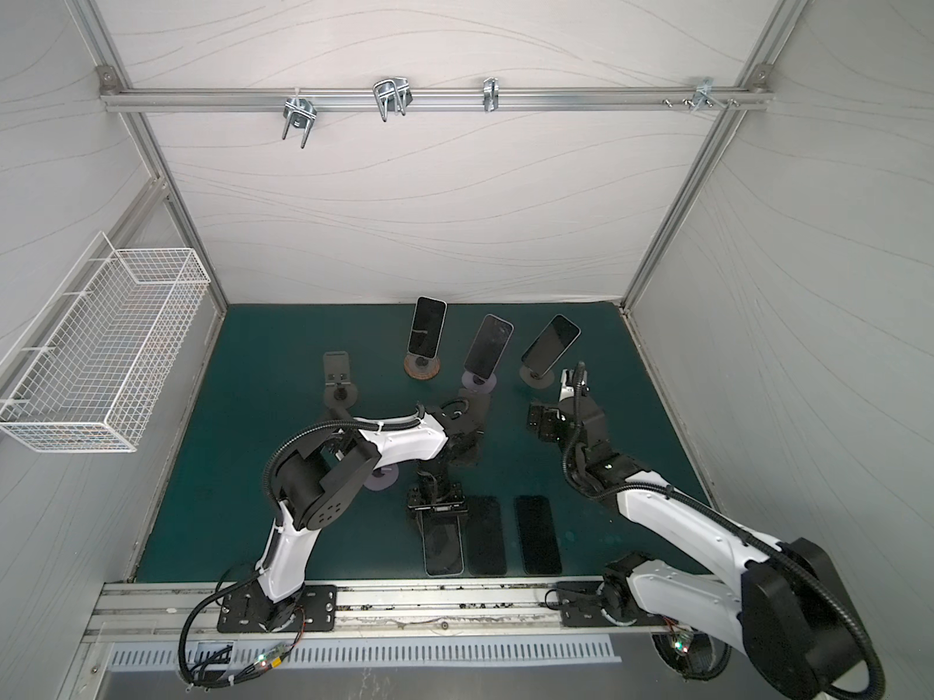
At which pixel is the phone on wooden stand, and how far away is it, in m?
(432, 310), 1.008 m
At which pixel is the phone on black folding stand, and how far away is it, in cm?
(540, 548), 81.6 cm
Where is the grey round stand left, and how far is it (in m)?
(340, 394), 1.058 m
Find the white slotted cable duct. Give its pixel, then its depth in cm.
(516, 651), 71.4 cm
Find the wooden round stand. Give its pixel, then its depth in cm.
(420, 369), 110.1 cm
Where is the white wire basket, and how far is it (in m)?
(89, 367), 0.701 m
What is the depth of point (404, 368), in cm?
109.4
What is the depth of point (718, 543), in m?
0.476
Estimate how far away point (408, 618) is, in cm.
74.6
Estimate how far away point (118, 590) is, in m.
0.779
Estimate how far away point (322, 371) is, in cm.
98.8
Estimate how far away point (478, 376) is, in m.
1.017
